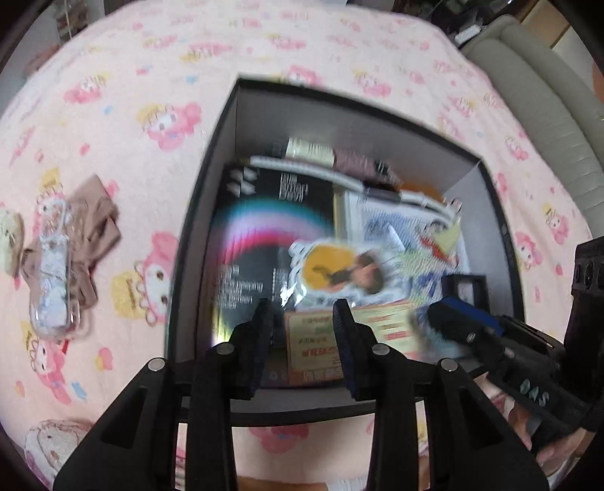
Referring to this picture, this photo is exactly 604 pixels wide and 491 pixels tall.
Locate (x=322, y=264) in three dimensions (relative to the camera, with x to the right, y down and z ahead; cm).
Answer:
(1.7, 1.4, 18.0)

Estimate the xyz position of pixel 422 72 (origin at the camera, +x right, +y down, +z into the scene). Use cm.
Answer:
(34.4, -49.1, 44.6)

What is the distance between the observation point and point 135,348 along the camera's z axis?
0.15 meters

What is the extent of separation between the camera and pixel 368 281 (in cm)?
18.5

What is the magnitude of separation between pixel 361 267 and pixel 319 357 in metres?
0.08

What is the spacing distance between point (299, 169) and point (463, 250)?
8.55 inches

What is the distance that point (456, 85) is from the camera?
1.430 ft

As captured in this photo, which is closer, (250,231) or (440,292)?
(250,231)

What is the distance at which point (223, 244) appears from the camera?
168 millimetres

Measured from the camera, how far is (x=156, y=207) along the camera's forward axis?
0.642 ft

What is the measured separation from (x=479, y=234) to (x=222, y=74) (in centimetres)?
42.4

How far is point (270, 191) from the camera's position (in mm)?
193

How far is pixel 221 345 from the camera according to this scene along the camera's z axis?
80 mm

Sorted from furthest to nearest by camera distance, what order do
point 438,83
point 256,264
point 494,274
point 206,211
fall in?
point 438,83 > point 494,274 > point 256,264 > point 206,211

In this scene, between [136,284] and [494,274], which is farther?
[494,274]

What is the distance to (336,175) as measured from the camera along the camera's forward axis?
0.22m

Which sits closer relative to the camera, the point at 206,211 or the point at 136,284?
the point at 206,211

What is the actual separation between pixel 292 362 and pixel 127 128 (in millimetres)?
324

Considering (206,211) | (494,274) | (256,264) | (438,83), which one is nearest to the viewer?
(206,211)

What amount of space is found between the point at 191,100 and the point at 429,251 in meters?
0.35

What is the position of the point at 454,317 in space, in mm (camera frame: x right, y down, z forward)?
(99, 45, 121)

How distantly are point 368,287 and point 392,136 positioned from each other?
15.5 cm

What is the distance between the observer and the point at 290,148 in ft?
0.69
